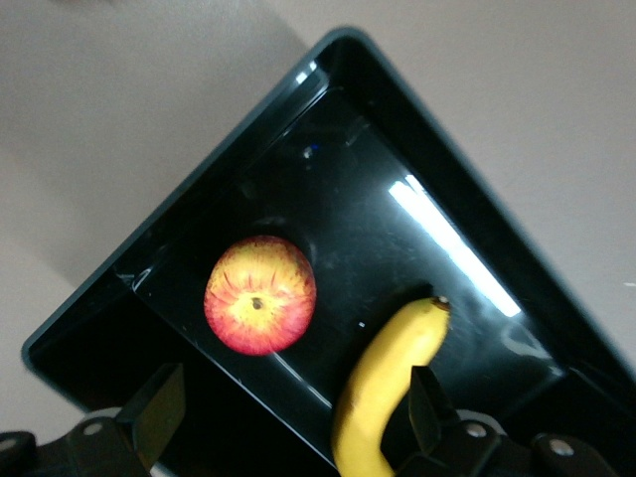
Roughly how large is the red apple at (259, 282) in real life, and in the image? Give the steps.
True span ≈ 7.2 cm
Opposite edges: (259, 236), (259, 355)
Span in the image = 355 − 236 = 119 px
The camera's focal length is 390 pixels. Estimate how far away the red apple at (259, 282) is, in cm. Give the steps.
Depth = focal length × true span / span in the image = 390 × 7.2 / 119 = 23.6 cm
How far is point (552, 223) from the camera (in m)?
0.286
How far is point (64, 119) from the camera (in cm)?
26.4
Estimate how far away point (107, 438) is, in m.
0.101
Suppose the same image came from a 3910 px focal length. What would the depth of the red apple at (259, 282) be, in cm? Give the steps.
Depth = focal length × true span / span in the image = 3910 × 7.2 / 119 = 236.6 cm
